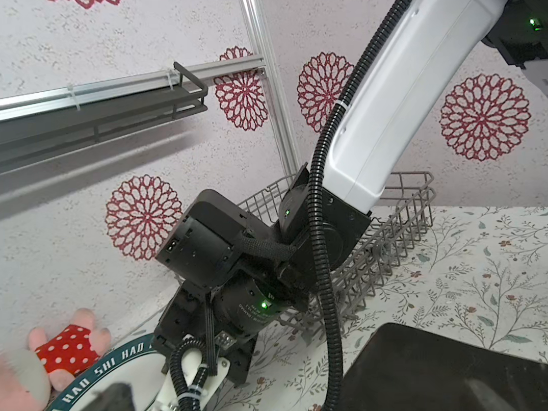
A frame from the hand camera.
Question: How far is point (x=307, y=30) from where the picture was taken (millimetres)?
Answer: 870 millimetres

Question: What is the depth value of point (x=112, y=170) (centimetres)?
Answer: 71.1 centimetres

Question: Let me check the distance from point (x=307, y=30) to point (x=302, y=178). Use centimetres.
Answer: 70.1 centimetres

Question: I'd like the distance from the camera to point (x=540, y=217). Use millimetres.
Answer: 601 millimetres

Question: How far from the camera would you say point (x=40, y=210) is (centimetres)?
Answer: 62.8 centimetres

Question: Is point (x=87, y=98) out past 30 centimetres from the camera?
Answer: Yes

